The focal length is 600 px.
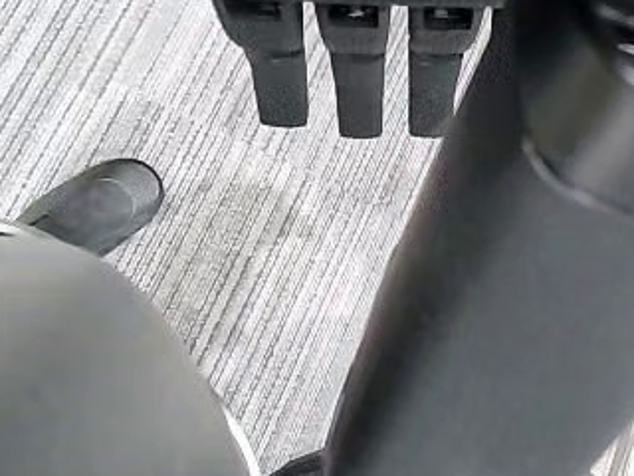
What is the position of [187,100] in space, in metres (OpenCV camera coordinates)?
(-0.116, -0.127, 0.570)

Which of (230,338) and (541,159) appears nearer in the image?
(541,159)

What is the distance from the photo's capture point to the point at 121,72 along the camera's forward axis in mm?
558

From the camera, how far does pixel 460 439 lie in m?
0.075

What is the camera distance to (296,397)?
60.7cm

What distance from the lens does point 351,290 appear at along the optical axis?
2.025 feet

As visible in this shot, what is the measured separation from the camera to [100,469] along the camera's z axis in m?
0.128

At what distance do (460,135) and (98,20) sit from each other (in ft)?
1.849

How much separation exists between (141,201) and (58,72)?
13.4cm

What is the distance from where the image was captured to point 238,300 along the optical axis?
23.23 inches

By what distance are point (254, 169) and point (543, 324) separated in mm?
537

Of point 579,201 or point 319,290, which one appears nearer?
point 579,201

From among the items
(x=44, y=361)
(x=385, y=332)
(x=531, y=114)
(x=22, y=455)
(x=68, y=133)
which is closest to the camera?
(x=531, y=114)

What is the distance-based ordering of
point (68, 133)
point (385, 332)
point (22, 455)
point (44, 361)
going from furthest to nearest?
point (68, 133) > point (44, 361) > point (22, 455) > point (385, 332)

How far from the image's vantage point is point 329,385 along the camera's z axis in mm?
616

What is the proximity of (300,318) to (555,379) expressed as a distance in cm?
54.4

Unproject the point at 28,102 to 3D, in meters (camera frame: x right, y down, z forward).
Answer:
(-0.240, -0.116, 0.548)

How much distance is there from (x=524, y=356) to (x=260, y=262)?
53.4cm

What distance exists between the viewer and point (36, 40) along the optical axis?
547 millimetres

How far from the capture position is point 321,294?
608mm

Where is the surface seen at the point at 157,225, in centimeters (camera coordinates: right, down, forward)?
(-14.0, -1.3, 57.1)

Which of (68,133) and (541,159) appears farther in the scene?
(68,133)

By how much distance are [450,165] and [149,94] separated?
542 mm
